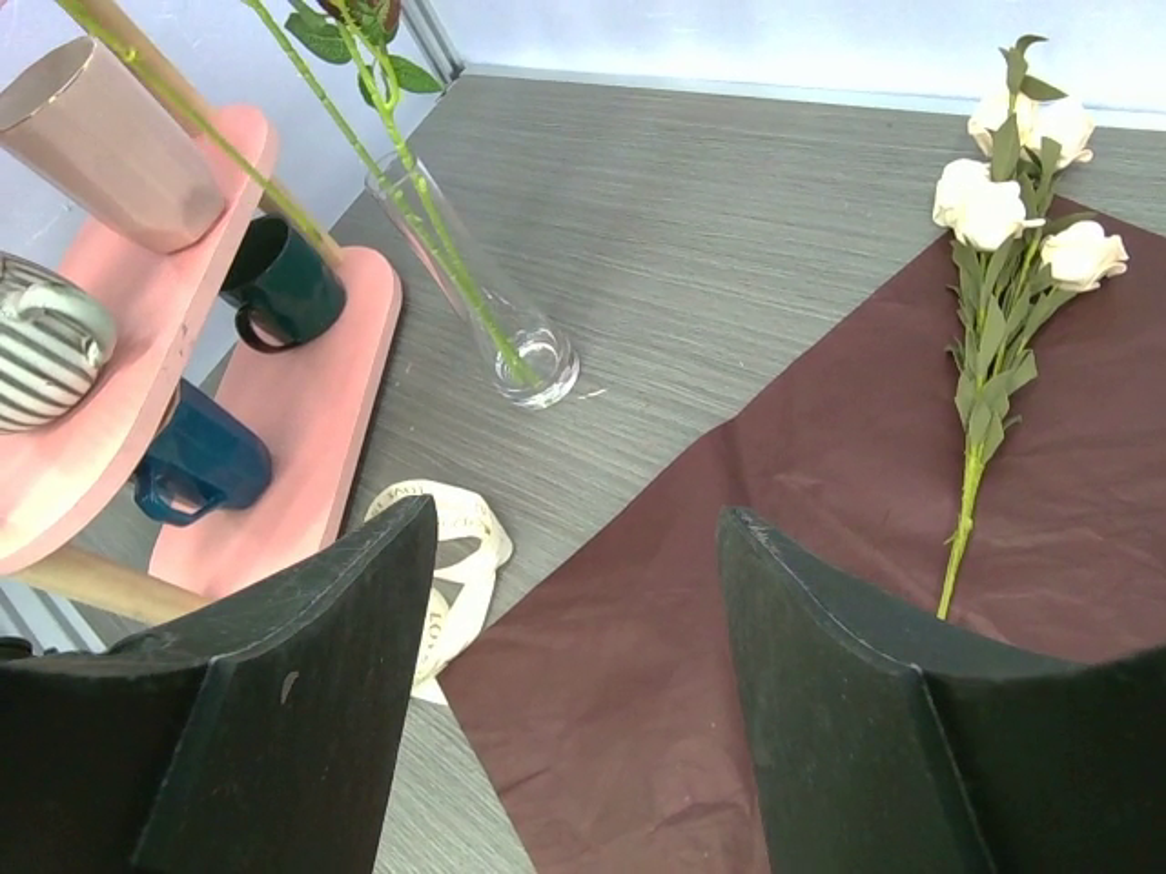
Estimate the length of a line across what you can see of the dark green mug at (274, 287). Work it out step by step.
Real size: about 9.2 cm
Opposite edges: (235, 321), (316, 253)
Apparent size = sqrt((316 - 235)^2 + (321 - 253)^2) = 106 px
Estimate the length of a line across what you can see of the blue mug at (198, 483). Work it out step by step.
Real size: about 9.0 cm
Opposite edges: (177, 525), (232, 417)
Apparent size = sqrt((232 - 177)^2 + (525 - 417)^2) = 121 px
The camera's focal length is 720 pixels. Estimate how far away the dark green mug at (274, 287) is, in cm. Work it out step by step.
Distance from the camera = focal length * real size / apparent size = 720 * 9.2 / 106 = 62.5 cm
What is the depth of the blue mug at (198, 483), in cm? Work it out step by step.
Distance from the camera = focal length * real size / apparent size = 720 * 9.0 / 121 = 53.6 cm
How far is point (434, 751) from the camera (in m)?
0.448
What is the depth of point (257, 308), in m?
0.595
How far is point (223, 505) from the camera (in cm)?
55.1
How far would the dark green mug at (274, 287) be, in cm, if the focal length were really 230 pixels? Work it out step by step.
Distance from the camera = focal length * real size / apparent size = 230 * 9.2 / 106 = 20.0 cm
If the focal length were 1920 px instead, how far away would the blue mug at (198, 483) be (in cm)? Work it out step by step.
Distance from the camera = focal length * real size / apparent size = 1920 * 9.0 / 121 = 142.8 cm
